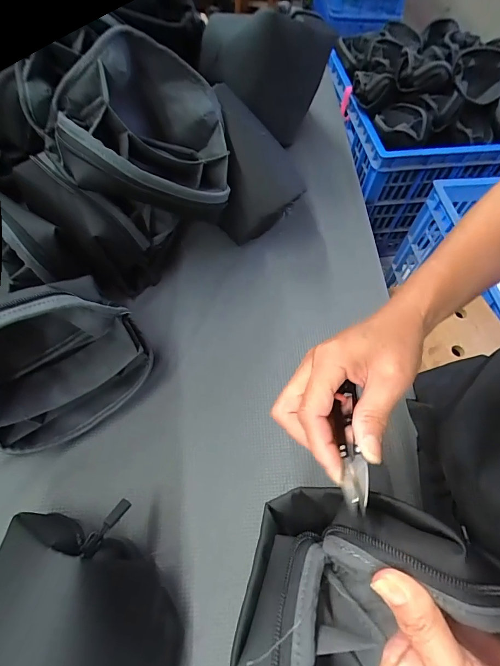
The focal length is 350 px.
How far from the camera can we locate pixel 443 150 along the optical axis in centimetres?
105.1

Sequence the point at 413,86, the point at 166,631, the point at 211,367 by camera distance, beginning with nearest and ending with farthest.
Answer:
1. the point at 166,631
2. the point at 211,367
3. the point at 413,86

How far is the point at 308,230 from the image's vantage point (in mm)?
511

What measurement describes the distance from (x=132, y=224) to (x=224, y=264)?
0.14 m

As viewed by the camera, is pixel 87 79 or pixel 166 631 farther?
pixel 87 79

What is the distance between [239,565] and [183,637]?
66 millimetres

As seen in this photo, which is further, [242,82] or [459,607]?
[242,82]

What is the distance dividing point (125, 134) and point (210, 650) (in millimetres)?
445

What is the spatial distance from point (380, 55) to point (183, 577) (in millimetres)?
1409

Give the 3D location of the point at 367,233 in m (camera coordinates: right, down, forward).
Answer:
(0.179, -0.152, 0.540)

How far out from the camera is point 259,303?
1.578ft

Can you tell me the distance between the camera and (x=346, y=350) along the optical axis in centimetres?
21.5

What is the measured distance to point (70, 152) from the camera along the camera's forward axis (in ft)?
0.98

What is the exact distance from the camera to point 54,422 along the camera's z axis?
35.4 centimetres

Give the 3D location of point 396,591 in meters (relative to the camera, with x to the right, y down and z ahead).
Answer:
(0.071, 0.124, 0.170)

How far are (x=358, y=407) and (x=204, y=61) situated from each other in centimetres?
64.0

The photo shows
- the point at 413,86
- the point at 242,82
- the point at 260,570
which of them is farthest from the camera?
the point at 413,86

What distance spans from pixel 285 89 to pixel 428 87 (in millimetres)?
678

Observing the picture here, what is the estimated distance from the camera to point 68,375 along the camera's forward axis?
34.2cm

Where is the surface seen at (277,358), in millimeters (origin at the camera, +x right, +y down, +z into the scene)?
(34, 32, 447)

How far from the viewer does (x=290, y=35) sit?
482 mm

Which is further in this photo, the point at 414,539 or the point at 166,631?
the point at 166,631

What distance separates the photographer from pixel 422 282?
0.26 meters
